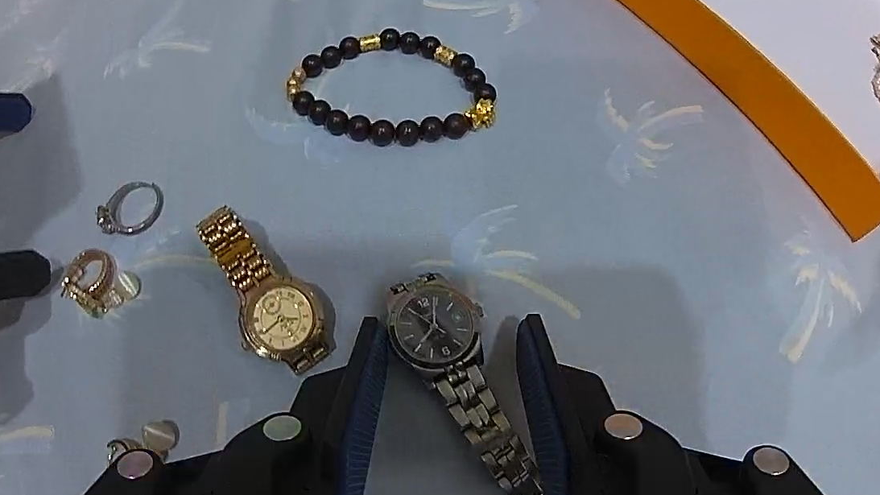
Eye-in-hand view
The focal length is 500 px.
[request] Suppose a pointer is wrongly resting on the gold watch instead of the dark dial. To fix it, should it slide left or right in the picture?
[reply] right
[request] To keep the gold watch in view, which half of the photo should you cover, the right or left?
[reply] right
